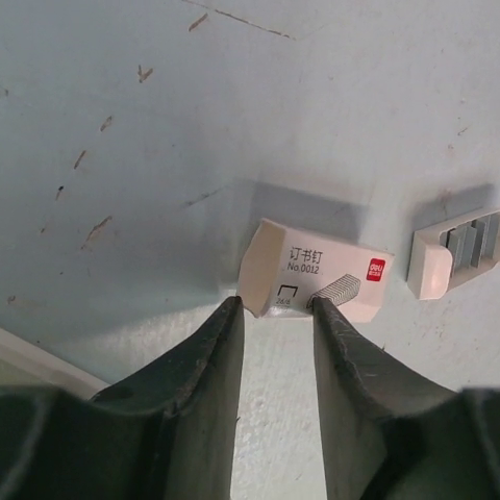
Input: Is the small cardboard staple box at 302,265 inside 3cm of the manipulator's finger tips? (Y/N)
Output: Y
